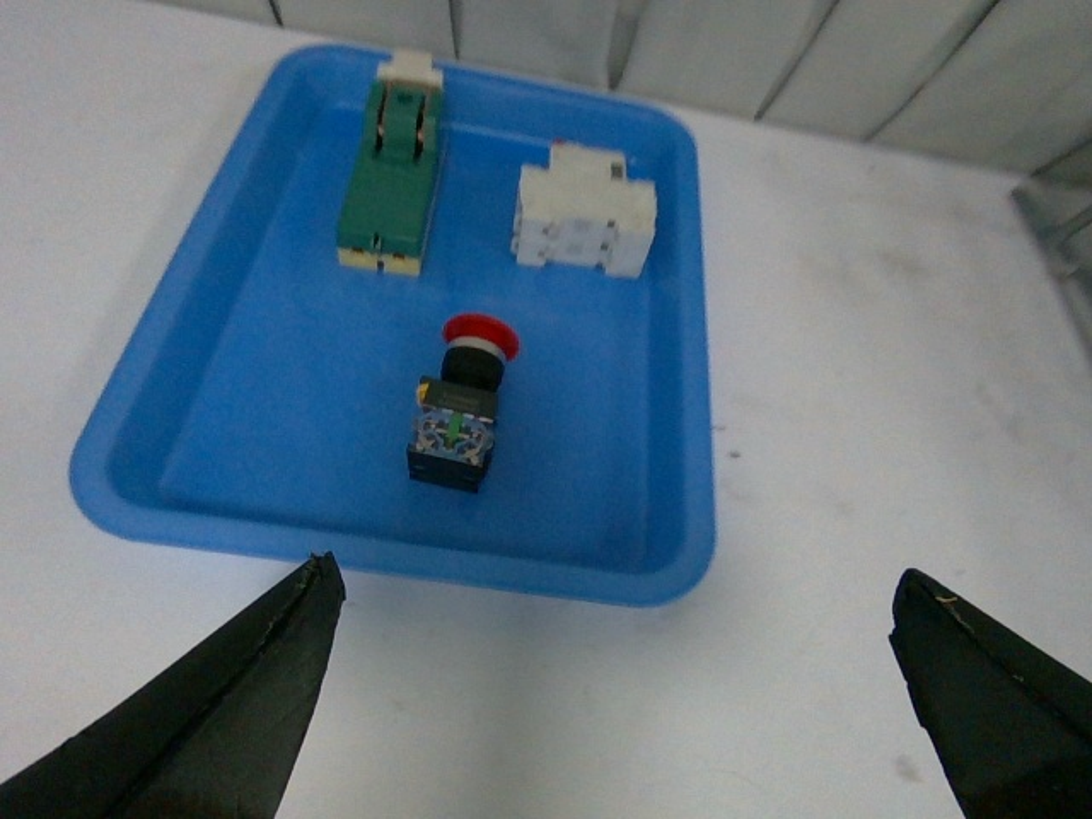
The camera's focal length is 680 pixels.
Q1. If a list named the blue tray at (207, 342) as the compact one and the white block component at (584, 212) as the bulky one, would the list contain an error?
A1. Yes

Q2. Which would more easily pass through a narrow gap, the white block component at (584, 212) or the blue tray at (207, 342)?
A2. The white block component

